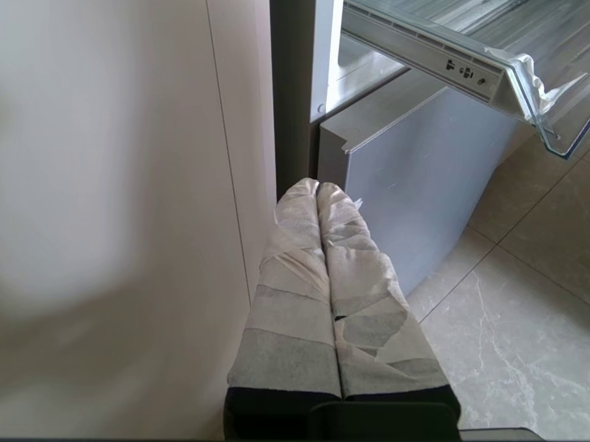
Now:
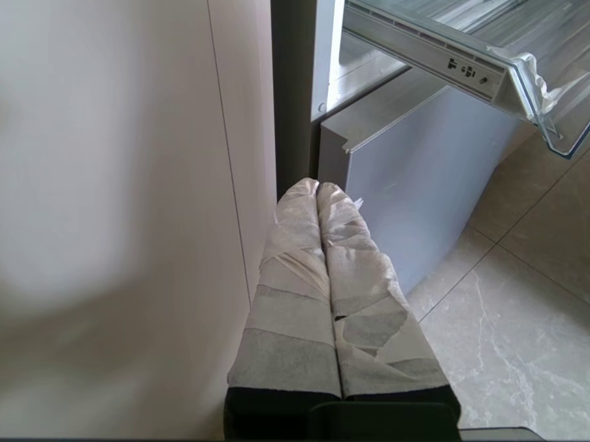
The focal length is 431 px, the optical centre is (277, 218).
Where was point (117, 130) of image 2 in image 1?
[118, 131]
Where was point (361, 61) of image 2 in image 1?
[360, 63]
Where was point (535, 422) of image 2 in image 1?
[536, 422]
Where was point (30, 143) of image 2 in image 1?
[31, 145]
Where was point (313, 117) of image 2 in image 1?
[313, 118]
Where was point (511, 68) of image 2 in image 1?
[508, 69]
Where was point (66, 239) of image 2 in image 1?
[67, 240]
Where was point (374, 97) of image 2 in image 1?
[373, 98]
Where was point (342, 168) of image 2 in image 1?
[341, 168]
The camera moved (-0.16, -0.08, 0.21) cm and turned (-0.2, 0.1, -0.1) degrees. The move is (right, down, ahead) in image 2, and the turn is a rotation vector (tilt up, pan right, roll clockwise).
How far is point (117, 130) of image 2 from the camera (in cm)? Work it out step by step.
In image 1: (118, 131)
Lens distortion: small
Without the rotation = (118, 131) rotated by (0.2, -0.1, 0.1) degrees = (117, 129)
Parallax in y = 129 - 130 = -1 px, too small to triangulate
Estimated depth ≈ 35.7 cm
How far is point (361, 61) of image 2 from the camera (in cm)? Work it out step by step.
In image 1: (360, 63)
Lens distortion: small
Without the rotation = (360, 63) rotated by (0.2, -0.1, 0.1) degrees = (360, 61)
Parallax in x = 360 - 361 = -1 px, too small to triangulate
Estimated depth ≈ 51.3 cm
